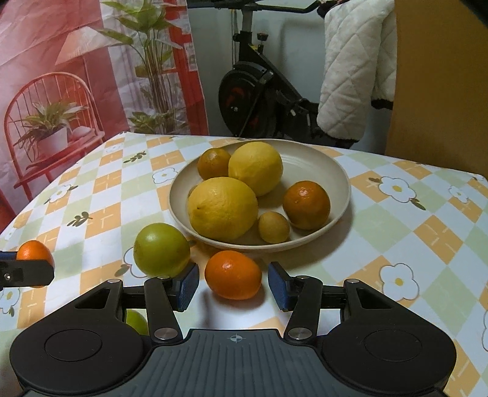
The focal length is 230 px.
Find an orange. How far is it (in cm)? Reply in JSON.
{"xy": [232, 274], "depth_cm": 15.2}
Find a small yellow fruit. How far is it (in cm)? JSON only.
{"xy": [273, 226], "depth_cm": 18.6}
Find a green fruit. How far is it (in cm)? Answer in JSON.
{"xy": [161, 250], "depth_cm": 16.5}
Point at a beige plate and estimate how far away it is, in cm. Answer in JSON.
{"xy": [304, 163], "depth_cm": 28.2}
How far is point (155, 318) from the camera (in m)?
0.07
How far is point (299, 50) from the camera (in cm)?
98.7
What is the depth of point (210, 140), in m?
0.41
